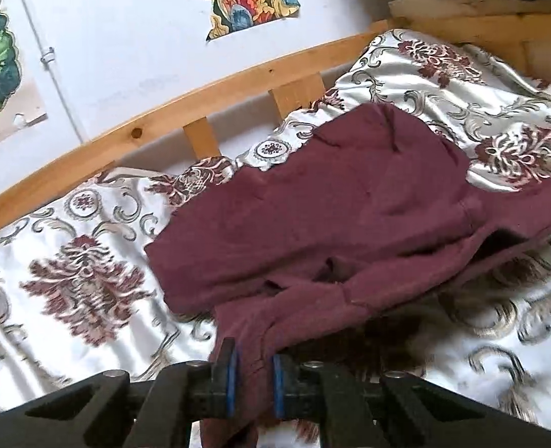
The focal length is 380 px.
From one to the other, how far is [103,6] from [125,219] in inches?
17.47

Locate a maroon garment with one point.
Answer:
(352, 218)

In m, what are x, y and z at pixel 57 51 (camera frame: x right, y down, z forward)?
(-0.414, -0.348, 0.595)

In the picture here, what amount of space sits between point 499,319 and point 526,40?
57.3 centimetres

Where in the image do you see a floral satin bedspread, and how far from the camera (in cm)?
(58,273), 42.1 cm

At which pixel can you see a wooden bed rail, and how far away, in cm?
[108,141], 62.9 cm

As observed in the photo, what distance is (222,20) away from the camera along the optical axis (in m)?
0.717

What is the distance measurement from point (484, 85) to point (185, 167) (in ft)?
1.872

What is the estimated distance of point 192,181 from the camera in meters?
0.659

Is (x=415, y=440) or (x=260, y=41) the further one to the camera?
(x=260, y=41)

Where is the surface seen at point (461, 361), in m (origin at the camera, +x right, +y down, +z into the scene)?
(0.145, 0.102, 0.253)

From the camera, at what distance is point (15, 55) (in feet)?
1.824

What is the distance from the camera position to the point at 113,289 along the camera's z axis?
44.7 cm

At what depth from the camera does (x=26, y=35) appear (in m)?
0.555

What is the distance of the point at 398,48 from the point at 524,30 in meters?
0.260

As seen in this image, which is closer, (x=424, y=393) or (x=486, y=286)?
(x=424, y=393)

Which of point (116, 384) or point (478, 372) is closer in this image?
point (116, 384)

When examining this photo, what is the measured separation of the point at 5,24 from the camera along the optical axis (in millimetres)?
526

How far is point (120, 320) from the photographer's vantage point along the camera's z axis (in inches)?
15.95

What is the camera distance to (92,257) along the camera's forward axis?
0.475 metres
